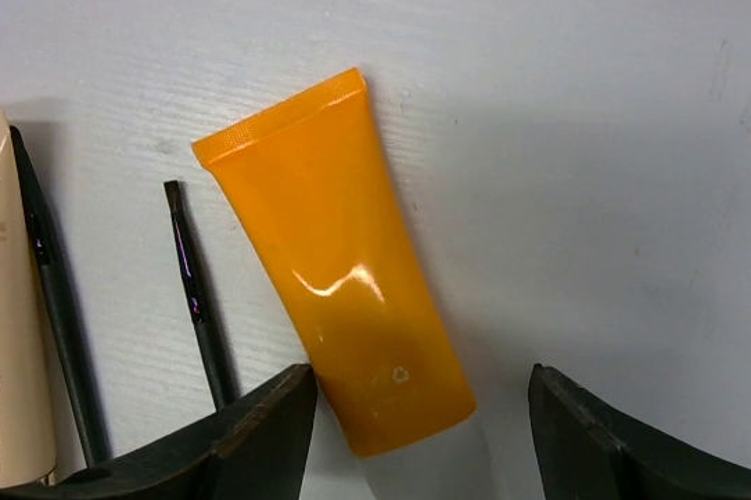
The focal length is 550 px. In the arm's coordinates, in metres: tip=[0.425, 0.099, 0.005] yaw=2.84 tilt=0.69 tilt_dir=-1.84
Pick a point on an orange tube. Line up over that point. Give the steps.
Orange tube: pixel (334, 261)
Going straight down, the gripper lands at: (419, 376)
Gap right in the image ≈ -0.020 m
Gap up in the image ≈ 0.033 m
Image right, in the arm's axes = (cos(yaw), sin(yaw)) = (cos(2.84), sin(2.84)) = (-0.955, 0.297)
Image up, in the arm's axes = (-sin(yaw), cos(yaw)) = (-0.297, -0.955)
Move = gap right · image right + gap up · image up = -0.020 · (-0.955, 0.297) + 0.033 · (-0.297, -0.955) = (0.009, -0.037) m
Goal = tip + move = (0.425, 0.099) + (0.009, -0.037) = (0.434, 0.062) m
Distance to move = √(0.009² + (-0.037)²) = 0.038 m
Already lined up (within 0.02 m)? 0.038 ≥ 0.02, so no
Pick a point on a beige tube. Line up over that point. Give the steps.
Beige tube: pixel (9, 330)
Going straight down, the gripper lands at: (419, 376)
Gap right in the image ≈ -0.105 m
Gap up in the image ≈ 0.015 m
Image right, in the arm's axes = (cos(yaw), sin(yaw)) = (cos(2.84), sin(2.84)) = (-0.955, 0.297)
Image up, in the arm's axes = (-sin(yaw), cos(yaw)) = (-0.297, -0.955)
Move = gap right · image right + gap up · image up = -0.105 · (-0.955, 0.297) + 0.015 · (-0.297, -0.955) = (0.096, -0.046) m
Goal = tip + move = (0.425, 0.099) + (0.096, -0.046) = (0.521, 0.053) m
Distance to move = √(0.096² + (-0.046)²) = 0.106 m
Already lined up (within 0.02 m)? 0.106 ≥ 0.02, so no
